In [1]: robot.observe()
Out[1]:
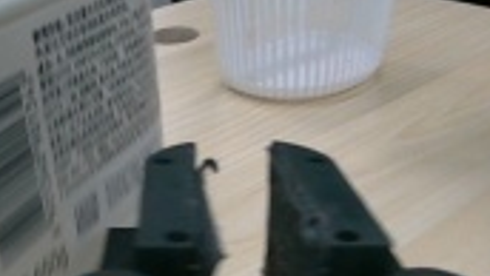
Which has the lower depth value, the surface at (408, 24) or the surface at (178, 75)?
surface at (178, 75)

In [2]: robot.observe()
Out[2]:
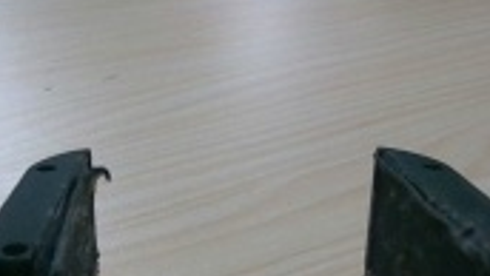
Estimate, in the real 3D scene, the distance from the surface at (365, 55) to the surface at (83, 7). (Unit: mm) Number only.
199

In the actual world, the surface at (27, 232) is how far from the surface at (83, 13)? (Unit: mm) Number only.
366

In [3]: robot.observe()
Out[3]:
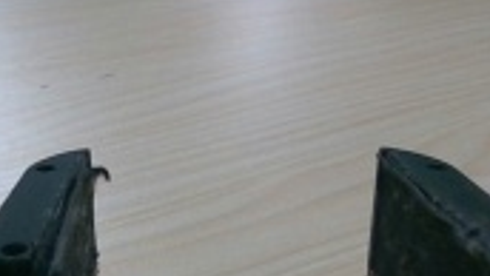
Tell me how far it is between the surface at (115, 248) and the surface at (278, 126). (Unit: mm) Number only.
107

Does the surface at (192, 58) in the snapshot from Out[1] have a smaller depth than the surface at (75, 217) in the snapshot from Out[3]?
no

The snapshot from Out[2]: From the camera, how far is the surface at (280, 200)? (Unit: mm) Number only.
236

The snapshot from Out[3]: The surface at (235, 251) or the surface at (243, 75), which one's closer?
surface at (235, 251)

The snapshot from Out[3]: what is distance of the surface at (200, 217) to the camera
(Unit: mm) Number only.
223

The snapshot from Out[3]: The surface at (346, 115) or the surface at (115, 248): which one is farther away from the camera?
surface at (346, 115)

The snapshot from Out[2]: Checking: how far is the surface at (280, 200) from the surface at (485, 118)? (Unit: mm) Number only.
121

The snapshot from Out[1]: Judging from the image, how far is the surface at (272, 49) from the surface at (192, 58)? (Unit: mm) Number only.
127

